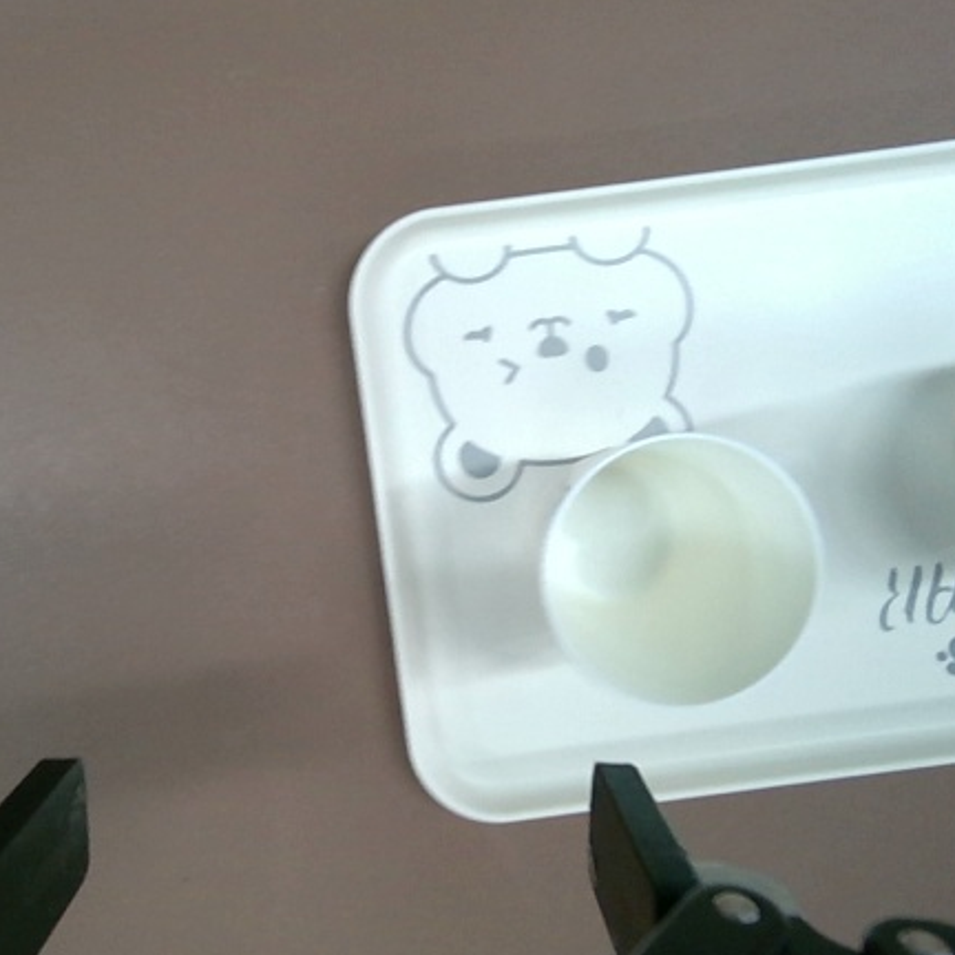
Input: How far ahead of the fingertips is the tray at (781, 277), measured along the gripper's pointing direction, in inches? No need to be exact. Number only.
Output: 6
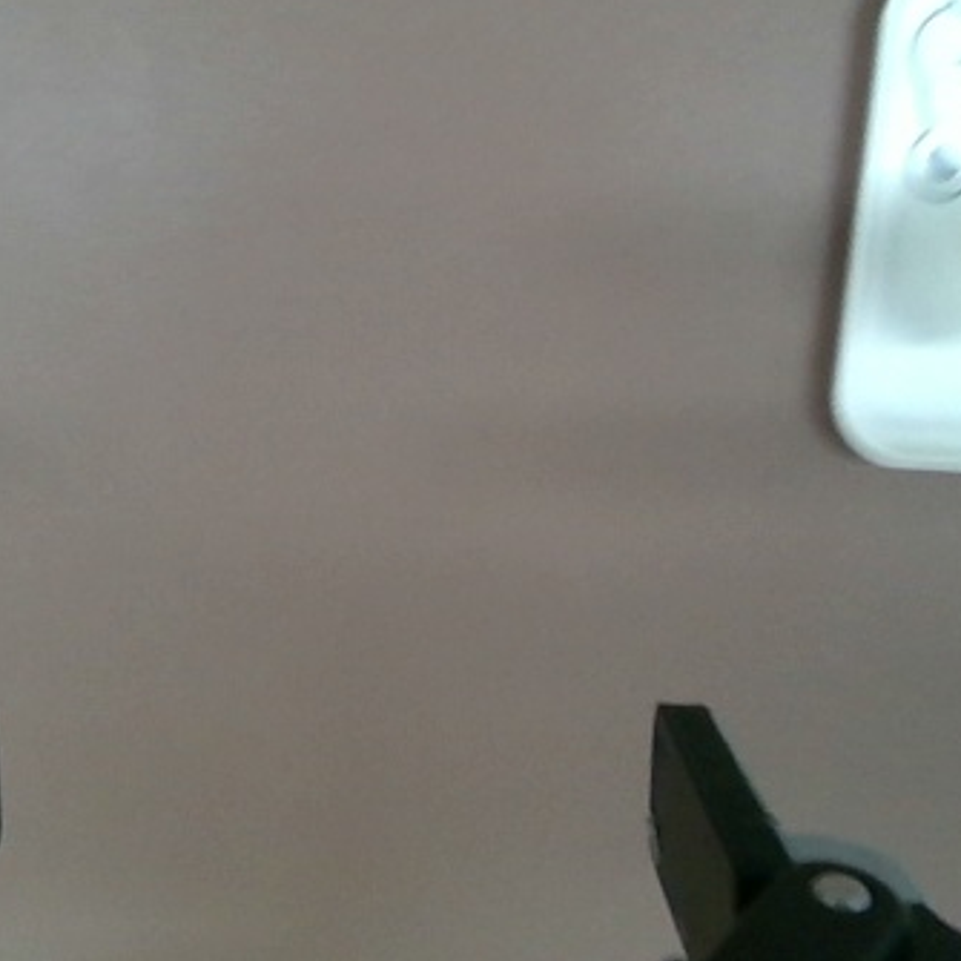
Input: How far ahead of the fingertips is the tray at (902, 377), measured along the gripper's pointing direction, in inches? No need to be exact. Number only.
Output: 13
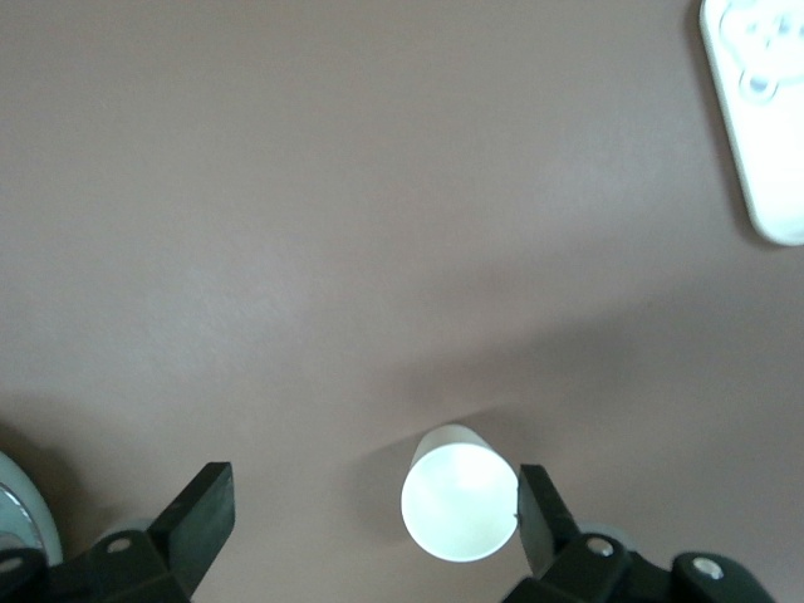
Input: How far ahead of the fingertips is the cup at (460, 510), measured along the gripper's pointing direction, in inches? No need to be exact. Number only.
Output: 6
